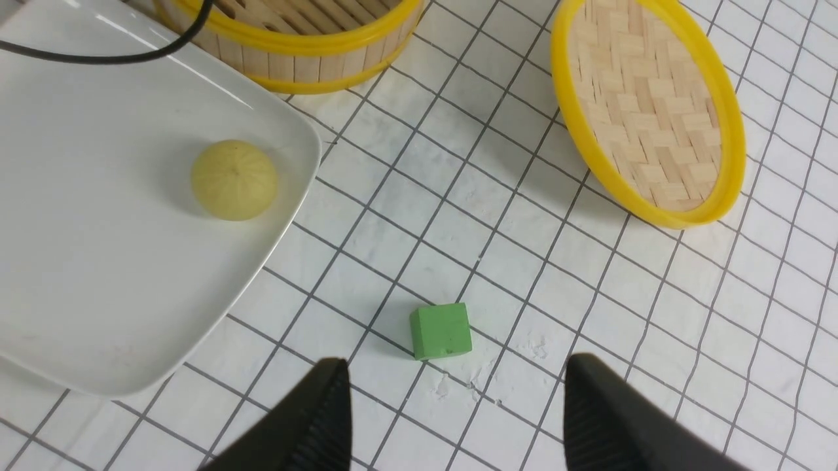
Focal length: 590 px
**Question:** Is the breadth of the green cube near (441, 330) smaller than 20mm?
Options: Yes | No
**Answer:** No

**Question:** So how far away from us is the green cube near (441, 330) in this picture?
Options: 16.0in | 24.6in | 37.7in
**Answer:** 16.0in

